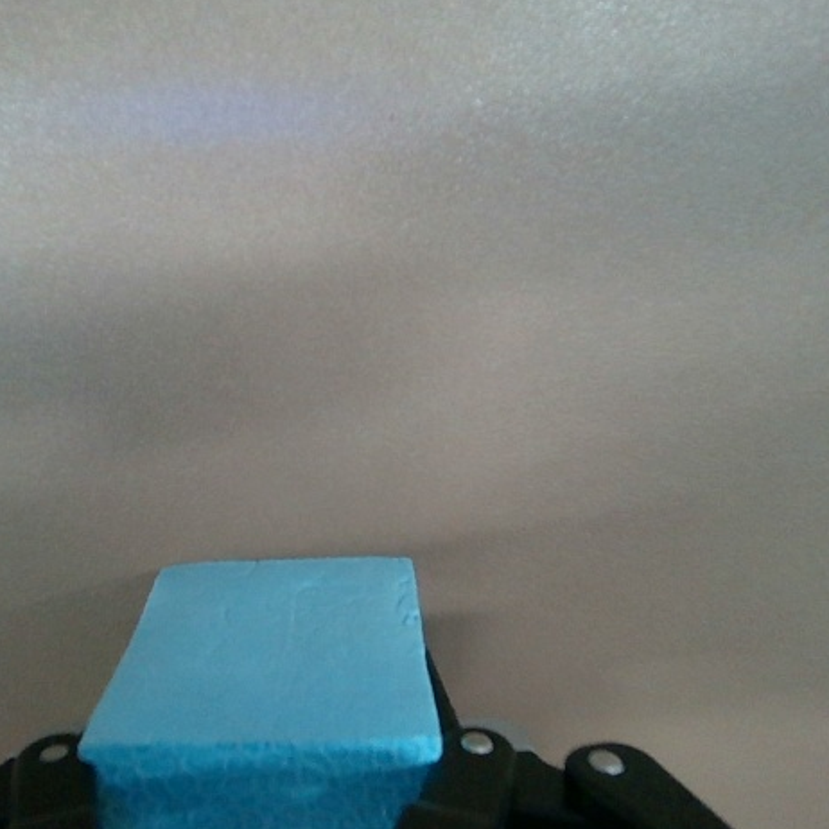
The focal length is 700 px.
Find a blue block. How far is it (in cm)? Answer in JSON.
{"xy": [264, 716], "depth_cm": 11.2}
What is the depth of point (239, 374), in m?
0.146
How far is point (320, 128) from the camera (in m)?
0.129
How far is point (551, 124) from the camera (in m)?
0.128
